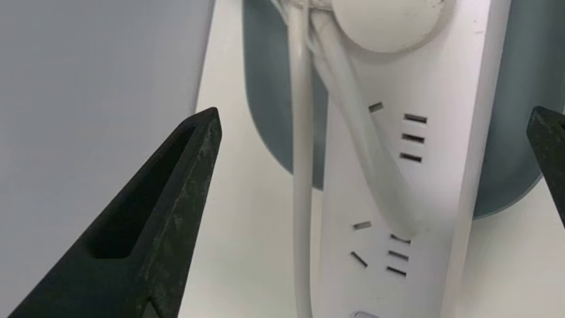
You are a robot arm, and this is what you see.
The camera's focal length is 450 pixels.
[request] Where along the depth axis is the grey-blue dish seen at x=534, y=91, counting from the camera?
A. 16 centimeters B. 32 centimeters
[reply] A. 16 centimeters
[request] Where along the depth axis is the spot at pixel x=45, y=131, counting from the camera?
A. 36 centimeters B. 63 centimeters C. 21 centimeters
[reply] C. 21 centimeters
[request] What's the z-distance of the white power strip seen at x=413, y=160 from the camera?
A. 4 centimeters B. 14 centimeters C. 2 centimeters D. 8 centimeters
[reply] B. 14 centimeters
[request] Range to the spot at pixel x=469, y=198?
A. 34 centimeters B. 22 centimeters C. 9 centimeters D. 15 centimeters
[reply] D. 15 centimeters
[request] Looking at this photo, what's the depth of the spot at pixel x=30, y=275?
A. 17 centimeters B. 25 centimeters
[reply] B. 25 centimeters
[request] Would you say the spot at pixel x=519, y=77 is behind the spot at pixel x=81, y=276, depth-wise, from the camera's view?
A. No B. Yes
[reply] B. Yes
[request] how far apart the grey-blue dish seen at x=534, y=91 and the spot at pixel x=469, y=198
A. 3 centimeters B. 5 centimeters C. 1 centimeter
[reply] B. 5 centimeters
[request] distance camera the spot at pixel x=77, y=303
A. 12 centimeters B. 7 centimeters C. 20 centimeters
[reply] B. 7 centimeters
